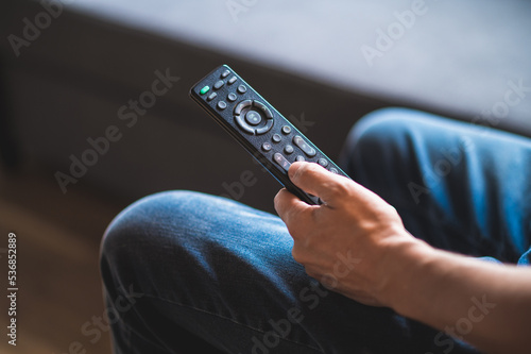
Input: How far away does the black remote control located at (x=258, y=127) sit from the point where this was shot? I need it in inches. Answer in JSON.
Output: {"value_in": 26.7}
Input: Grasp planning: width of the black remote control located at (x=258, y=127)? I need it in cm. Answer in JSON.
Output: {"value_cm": 4.1}
